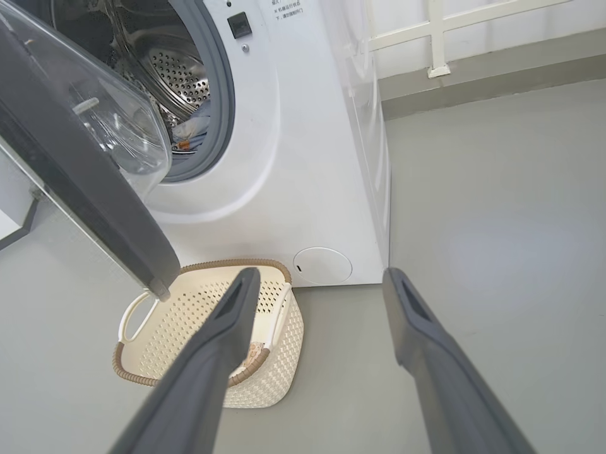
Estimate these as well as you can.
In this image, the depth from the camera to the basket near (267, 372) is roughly 395 mm.
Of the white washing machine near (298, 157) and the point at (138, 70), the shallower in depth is the white washing machine near (298, 157).
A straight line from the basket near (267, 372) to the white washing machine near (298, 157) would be 280 mm long.
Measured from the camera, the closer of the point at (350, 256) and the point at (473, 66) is the point at (350, 256).
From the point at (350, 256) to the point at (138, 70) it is 631 mm.
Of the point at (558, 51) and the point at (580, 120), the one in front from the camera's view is the point at (580, 120).
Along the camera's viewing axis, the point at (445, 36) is 1022 mm out.
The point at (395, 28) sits 990 mm from the camera.
